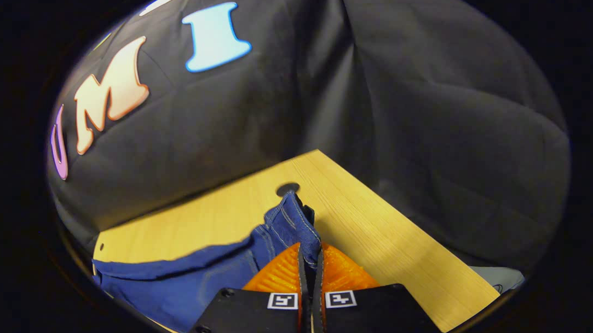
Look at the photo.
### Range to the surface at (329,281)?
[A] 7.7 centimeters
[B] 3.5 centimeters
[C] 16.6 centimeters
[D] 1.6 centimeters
A

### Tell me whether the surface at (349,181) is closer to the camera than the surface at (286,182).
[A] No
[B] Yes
B

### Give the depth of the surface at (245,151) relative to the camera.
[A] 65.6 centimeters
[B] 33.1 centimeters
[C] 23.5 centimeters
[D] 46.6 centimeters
D

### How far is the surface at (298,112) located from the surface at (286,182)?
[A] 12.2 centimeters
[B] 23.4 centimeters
B

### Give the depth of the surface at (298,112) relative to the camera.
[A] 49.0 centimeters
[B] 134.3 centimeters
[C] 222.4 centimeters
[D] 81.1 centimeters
A

